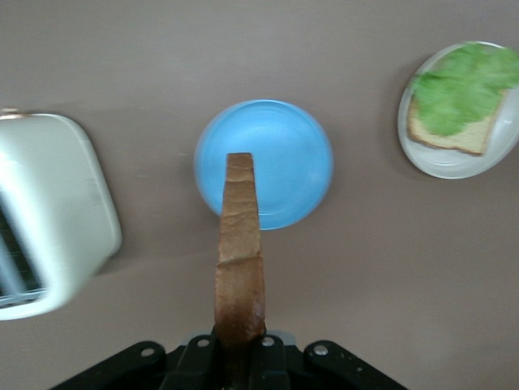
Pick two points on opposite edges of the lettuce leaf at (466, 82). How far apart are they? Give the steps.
Real size ≈ 10.3 cm
Edges: (450, 53), (485, 116)
Apparent size = √((485 - 450)² + (116 - 53)²) = 72 px
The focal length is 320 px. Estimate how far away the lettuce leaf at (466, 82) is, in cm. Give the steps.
Distance from the camera = focal length × real size / apparent size = 320 × 10.3 / 72 = 45.8 cm
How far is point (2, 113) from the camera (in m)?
0.441
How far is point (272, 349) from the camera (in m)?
0.112
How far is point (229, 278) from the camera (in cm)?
12.2
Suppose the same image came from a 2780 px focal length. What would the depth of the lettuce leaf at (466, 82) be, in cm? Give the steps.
Distance from the camera = focal length × real size / apparent size = 2780 × 10.3 / 72 = 397.7 cm
